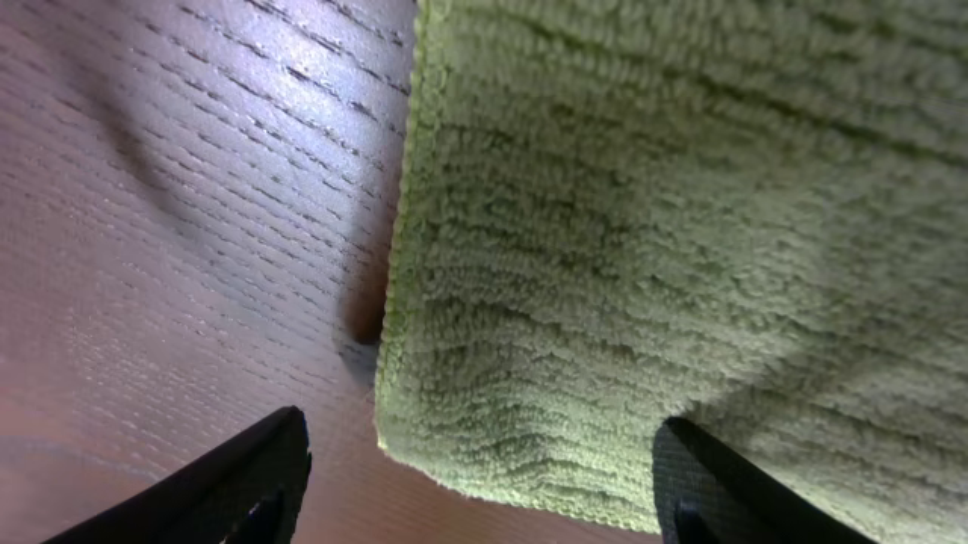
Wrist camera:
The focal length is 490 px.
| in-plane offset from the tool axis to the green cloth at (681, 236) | 0.03m right; 0.05m up |
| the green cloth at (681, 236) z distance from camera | 0.07m |
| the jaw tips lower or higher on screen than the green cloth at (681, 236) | lower |
